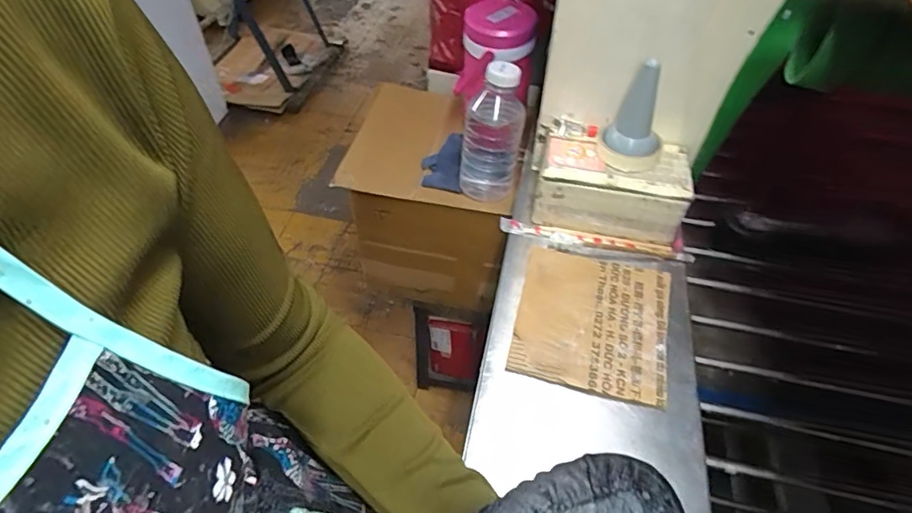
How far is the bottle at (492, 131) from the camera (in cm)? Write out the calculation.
Opposite edges: (502, 60), (484, 201)
Physical span ~ 23.1 cm
Apparent span = sqrt((502 - 484)**2 + (201 - 60)**2) = 142 px
Focal length ~ 510 px
Depth = focal length * physical span / apparent span = 510 * 23.1 / 142 = 83.0 cm
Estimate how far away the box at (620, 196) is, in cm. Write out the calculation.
Opposite edges: (532, 168), (693, 195)
Physical span ~ 22.8 cm
Apparent span = sqrt((693 - 532)**2 + (195 - 168)**2) = 163 px
Depth = focal length * physical span / apparent span = 510 * 22.8 / 163 = 71.3 cm
